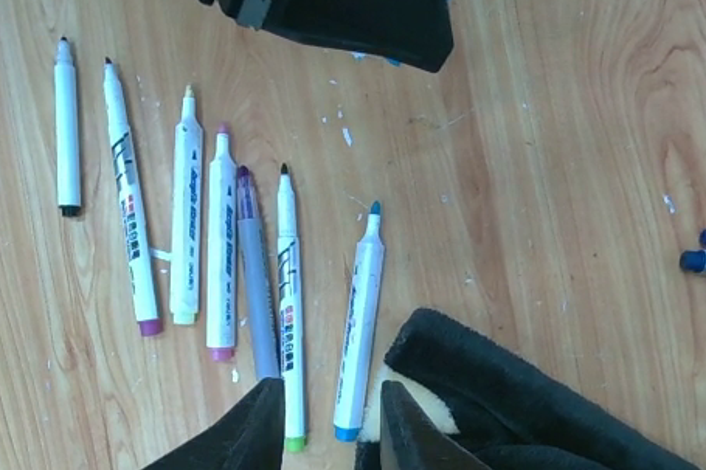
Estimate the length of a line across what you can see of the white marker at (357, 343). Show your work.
Actual size ≈ 11.1 cm
Opposite edges: (345, 441), (376, 203)
Apparent size = √((376 − 345)² + (441 − 203)²) = 240 px
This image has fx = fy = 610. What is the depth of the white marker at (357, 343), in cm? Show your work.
Depth = focal length × actual size / apparent size = 610 × 11.1 / 240 = 28.2 cm
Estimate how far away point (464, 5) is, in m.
0.279
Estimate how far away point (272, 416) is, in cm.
12.2
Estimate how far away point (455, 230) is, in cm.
28.3
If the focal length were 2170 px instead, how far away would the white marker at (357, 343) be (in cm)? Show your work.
Depth = focal length × actual size / apparent size = 2170 × 11.1 / 240 = 100.4 cm
